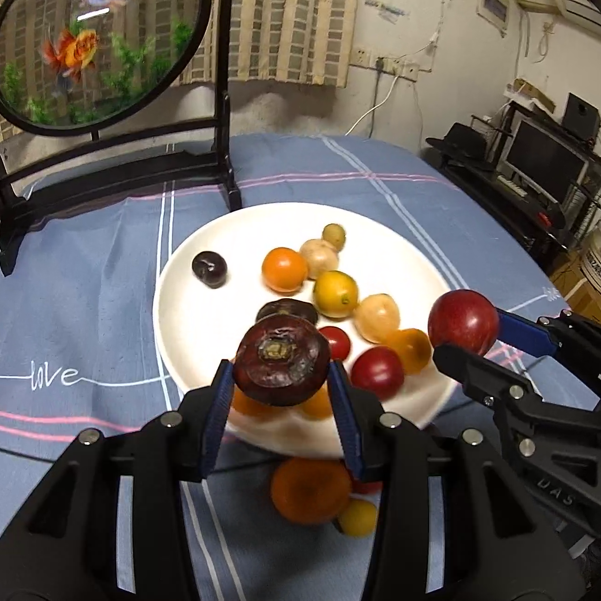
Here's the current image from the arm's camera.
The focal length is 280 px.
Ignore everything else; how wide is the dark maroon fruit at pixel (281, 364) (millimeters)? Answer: 39 mm
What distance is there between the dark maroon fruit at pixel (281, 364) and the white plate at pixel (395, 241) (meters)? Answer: 0.224 m
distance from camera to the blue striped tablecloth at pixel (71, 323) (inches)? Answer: 8.2 in
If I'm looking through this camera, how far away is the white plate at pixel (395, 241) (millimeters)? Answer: 279 mm
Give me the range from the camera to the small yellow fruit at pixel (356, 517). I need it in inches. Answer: 4.8 in
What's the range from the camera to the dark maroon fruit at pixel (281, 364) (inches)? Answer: 4.3 in
